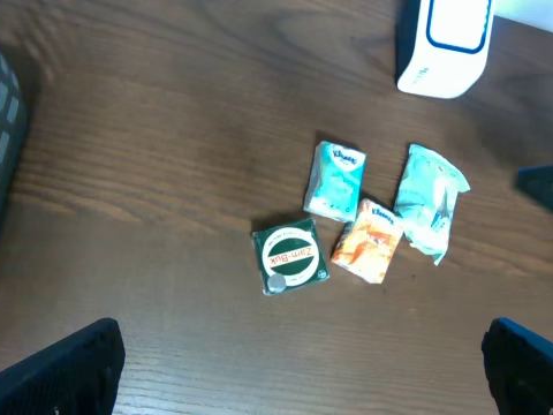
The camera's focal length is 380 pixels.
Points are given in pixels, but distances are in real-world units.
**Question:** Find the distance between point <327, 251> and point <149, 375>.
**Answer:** That's roughly 20.5 cm.

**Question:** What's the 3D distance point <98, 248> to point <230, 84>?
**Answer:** Straight line: 21.5 cm.

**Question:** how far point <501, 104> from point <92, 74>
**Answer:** Straight line: 48.7 cm.

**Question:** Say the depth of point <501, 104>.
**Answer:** The camera is 46.8 cm from point <501, 104>.

